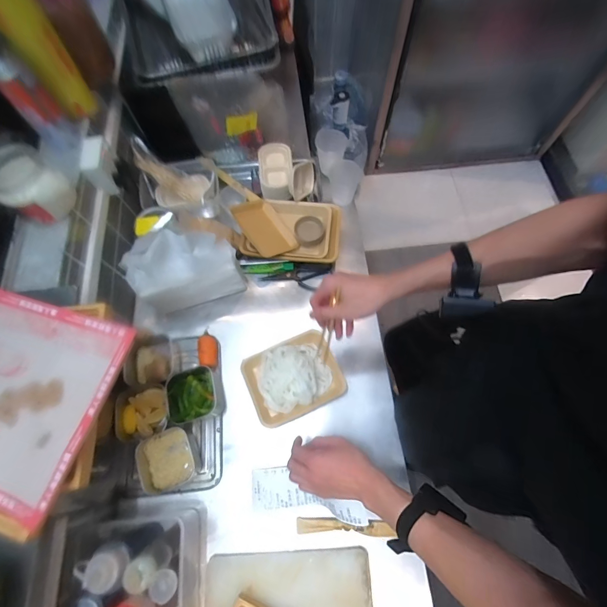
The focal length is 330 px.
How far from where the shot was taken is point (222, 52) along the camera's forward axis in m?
0.81

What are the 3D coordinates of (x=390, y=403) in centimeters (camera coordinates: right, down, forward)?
(19.4, 22.3, 74.3)

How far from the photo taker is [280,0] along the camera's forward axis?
1198 millimetres

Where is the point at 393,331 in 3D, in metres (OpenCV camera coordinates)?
(0.275, 0.087, 1.017)

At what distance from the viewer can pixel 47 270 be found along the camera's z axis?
61.7cm

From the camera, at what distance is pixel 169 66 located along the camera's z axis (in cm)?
81.0

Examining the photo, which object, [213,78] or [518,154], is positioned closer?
[213,78]

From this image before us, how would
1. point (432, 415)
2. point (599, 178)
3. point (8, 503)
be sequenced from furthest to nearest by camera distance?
point (599, 178) > point (432, 415) > point (8, 503)

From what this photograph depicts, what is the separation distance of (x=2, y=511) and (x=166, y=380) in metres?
0.34

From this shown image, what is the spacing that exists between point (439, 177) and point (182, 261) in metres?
1.82

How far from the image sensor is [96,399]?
46.6 centimetres

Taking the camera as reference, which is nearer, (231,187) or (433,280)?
(433,280)

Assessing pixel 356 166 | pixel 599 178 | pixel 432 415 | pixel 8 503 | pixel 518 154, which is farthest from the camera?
pixel 518 154

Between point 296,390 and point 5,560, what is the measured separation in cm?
49.0

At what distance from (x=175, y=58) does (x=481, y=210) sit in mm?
1660

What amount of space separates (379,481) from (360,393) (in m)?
0.24

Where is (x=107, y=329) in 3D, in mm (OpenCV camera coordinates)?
(-286, 39, 490)

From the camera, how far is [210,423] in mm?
748

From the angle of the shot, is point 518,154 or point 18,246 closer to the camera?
point 18,246

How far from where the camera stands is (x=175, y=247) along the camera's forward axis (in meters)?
0.65

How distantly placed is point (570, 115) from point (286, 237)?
1812 millimetres

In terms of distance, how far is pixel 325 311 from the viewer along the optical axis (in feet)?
1.82

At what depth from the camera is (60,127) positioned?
69.4 cm
